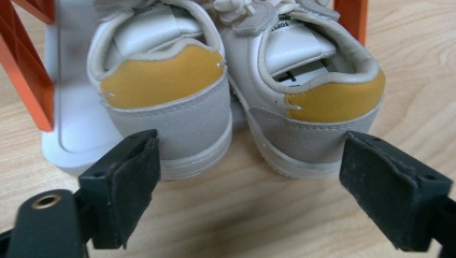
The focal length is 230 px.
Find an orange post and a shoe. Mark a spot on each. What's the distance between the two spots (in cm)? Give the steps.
Orange post: pixel (352, 22), depth: about 19.1 cm
Shoe: pixel (311, 53), depth: about 11.5 cm
Difference in the image plane: about 8.0 cm
Depth difference = 19.1 - 11.5 = 7.6 cm
Straight-line distance = sqrt(difference in the image plane^2 + depth difference^2) = sqrt(8.0^2 + 7.6^2) = 11.0 cm
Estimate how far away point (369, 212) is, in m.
0.078
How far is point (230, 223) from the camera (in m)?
0.133
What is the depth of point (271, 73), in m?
0.114
